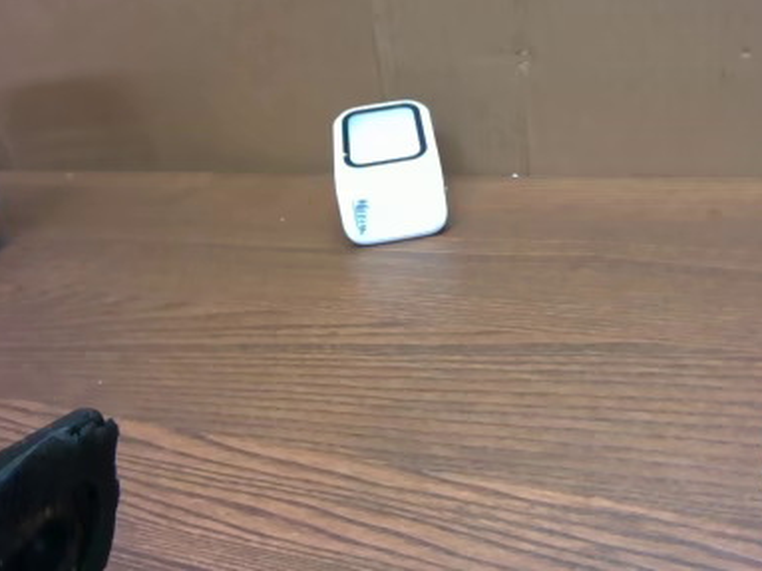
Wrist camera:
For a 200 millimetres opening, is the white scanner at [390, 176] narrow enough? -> Yes
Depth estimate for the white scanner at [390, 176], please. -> ~536 millimetres
